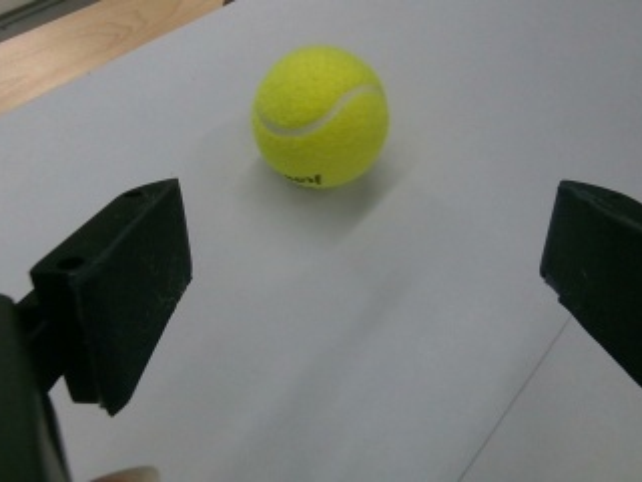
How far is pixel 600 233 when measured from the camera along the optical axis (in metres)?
0.08

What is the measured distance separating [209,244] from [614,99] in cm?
27.2

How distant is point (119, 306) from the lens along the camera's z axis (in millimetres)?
75

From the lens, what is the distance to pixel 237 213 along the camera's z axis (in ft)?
0.73

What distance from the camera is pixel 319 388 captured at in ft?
0.58

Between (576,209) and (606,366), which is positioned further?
(606,366)

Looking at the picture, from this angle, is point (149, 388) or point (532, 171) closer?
point (149, 388)

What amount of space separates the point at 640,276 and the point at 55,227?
9.25 inches

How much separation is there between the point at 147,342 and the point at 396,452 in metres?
0.12

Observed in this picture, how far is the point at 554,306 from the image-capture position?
198 mm

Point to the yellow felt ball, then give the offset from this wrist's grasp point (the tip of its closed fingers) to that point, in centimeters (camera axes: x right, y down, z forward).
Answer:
(319,117), offset (-0.9, -4.7, 7.5)

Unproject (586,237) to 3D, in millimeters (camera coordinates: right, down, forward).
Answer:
(53, -1, 84)

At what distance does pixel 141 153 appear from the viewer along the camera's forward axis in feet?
0.80

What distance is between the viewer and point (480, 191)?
232mm

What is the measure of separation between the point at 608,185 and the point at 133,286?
10.03 inches

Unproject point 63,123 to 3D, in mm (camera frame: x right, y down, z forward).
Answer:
(-148, -67, 254)

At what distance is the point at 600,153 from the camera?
25.0 cm

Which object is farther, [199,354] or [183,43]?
[183,43]
